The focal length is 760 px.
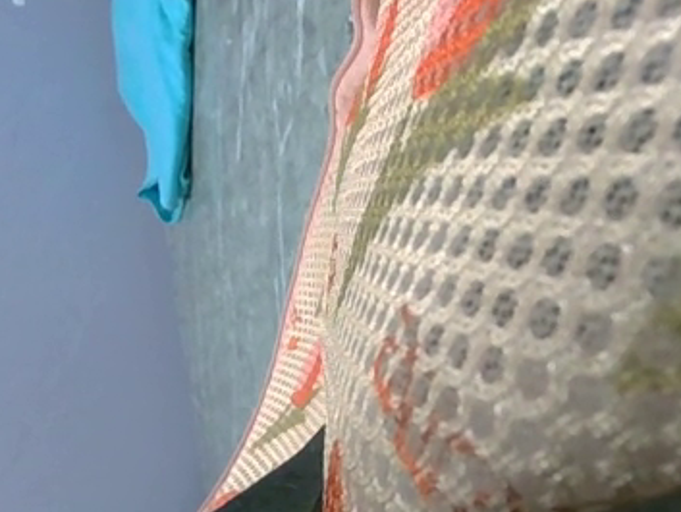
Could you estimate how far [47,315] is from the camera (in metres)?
0.756

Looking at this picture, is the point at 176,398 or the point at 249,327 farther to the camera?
the point at 176,398

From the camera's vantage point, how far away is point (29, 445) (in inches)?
29.41

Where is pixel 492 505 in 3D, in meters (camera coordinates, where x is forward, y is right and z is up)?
(0.059, 0.012, -0.020)

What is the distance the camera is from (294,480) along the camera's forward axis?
0.097 metres

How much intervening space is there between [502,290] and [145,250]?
75.2 cm

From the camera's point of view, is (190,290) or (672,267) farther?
(190,290)

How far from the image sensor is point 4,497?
2.419ft

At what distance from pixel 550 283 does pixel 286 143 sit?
12.73 inches

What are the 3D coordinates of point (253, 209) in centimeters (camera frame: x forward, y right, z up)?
(44.6, -4.8, 2.6)

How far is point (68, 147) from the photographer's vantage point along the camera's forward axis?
76.8cm

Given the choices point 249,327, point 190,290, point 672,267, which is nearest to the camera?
point 672,267

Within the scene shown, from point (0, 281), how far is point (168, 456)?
0.234 metres

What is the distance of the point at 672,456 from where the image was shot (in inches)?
2.05

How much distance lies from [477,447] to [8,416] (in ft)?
2.507

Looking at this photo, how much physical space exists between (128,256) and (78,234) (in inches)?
1.96

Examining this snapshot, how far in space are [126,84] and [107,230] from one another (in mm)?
155

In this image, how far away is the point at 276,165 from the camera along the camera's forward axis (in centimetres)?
39.4

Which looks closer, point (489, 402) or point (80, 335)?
point (489, 402)

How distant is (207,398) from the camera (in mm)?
665

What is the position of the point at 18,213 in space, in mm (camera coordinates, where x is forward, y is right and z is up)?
(751, -299, 38)

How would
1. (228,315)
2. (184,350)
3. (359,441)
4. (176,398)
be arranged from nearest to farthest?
(359,441)
(228,315)
(184,350)
(176,398)

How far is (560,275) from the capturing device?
0.059 metres
